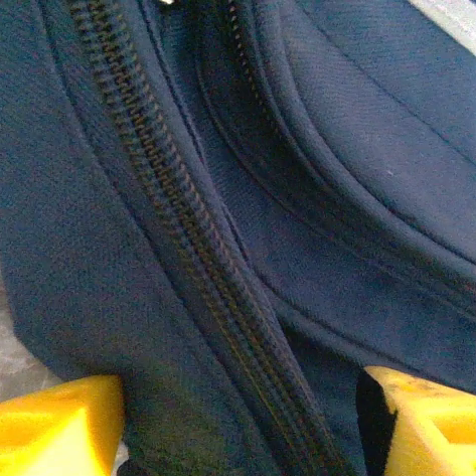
According to the wrist camera, the backpack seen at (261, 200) sits relative to the claw's center line at 1.2 inches up.
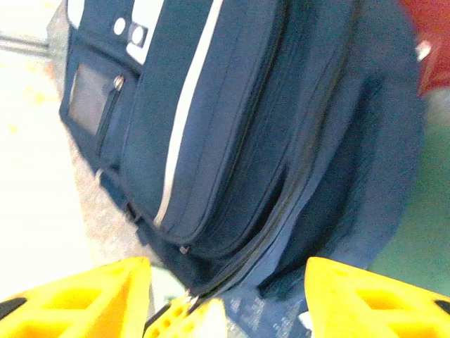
According to the wrist camera, the backpack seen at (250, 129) sits relative to the claw's center line at 0.4 inches up.
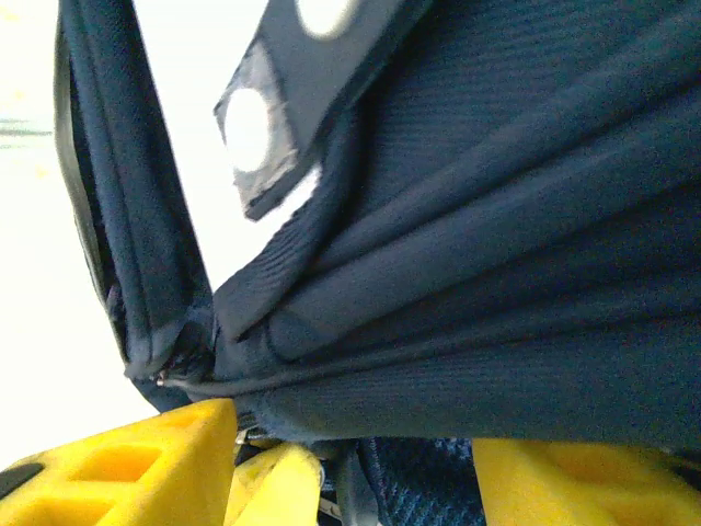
According to the wrist camera, the backpack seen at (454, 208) sits relative to the claw's center line at 2.1 inches up.
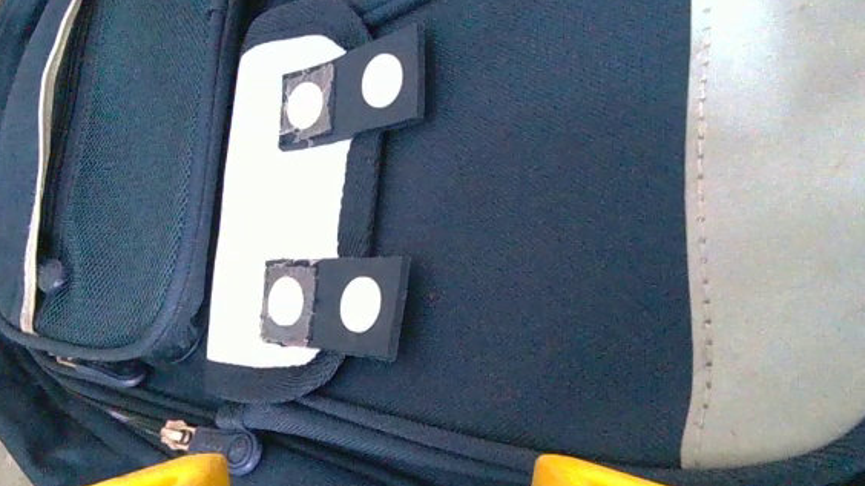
According to the wrist camera, the backpack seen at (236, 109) sits relative to the claw's center line at 1.1 inches up.
